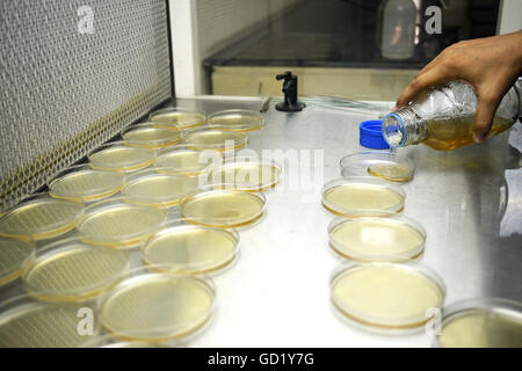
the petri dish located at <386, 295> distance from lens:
625 mm
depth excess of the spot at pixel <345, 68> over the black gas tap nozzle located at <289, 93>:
225 mm
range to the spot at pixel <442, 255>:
676 mm
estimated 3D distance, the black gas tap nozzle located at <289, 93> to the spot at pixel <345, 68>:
256 mm
